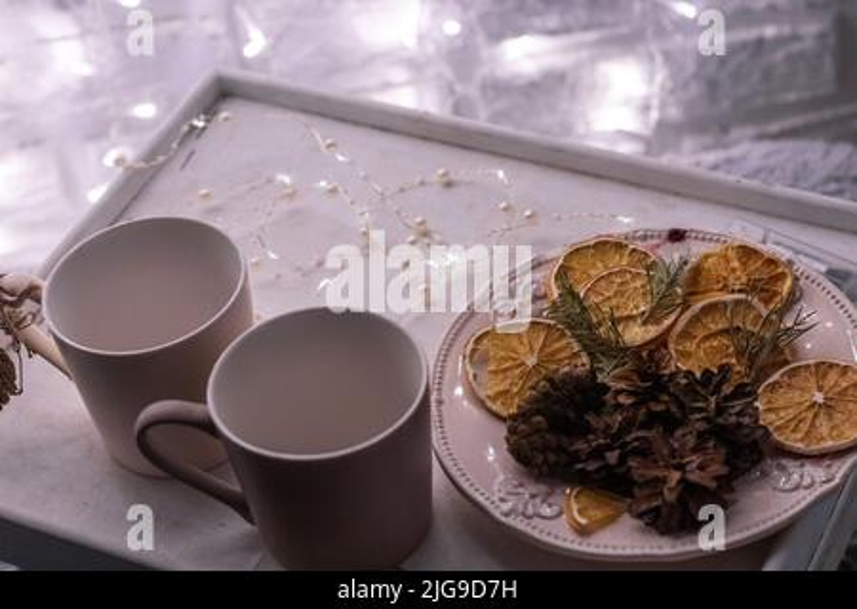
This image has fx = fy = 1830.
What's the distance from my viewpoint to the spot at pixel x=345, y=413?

75.5cm

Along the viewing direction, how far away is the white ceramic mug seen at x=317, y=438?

75.7cm

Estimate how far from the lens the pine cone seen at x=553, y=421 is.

73.5cm

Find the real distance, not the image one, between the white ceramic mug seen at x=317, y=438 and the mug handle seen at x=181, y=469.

6.3cm

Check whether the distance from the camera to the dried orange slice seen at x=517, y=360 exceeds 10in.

yes

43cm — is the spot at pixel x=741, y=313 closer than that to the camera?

no

